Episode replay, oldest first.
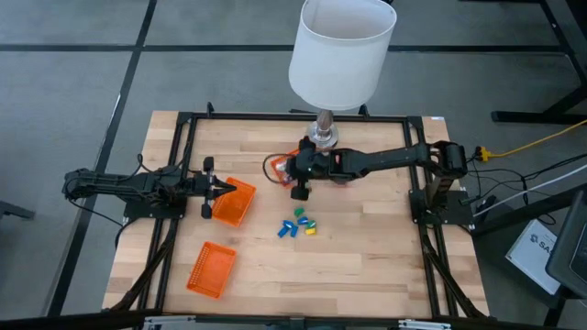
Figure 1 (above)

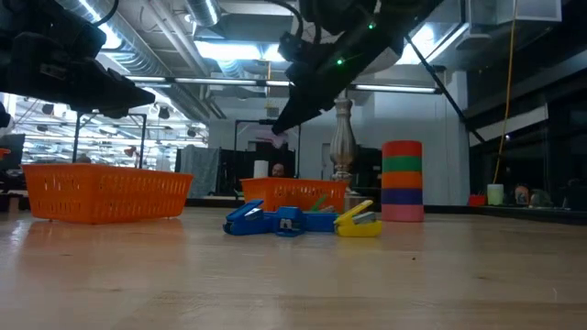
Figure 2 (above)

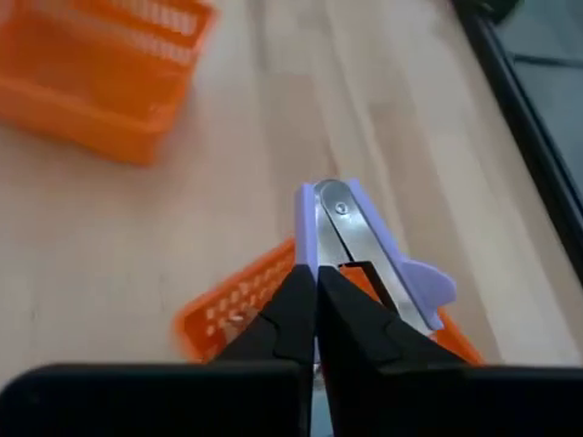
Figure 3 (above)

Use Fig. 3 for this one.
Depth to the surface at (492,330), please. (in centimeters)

27.9

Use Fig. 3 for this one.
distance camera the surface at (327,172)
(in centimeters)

29.6

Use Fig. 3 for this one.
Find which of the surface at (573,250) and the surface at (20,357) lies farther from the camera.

surface at (573,250)

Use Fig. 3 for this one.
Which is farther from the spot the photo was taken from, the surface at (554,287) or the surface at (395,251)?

surface at (554,287)

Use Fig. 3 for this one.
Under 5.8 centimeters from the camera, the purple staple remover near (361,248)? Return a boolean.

false

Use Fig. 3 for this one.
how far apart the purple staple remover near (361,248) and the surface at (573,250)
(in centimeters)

28.7

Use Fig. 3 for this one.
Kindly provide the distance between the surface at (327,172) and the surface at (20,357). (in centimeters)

21.9

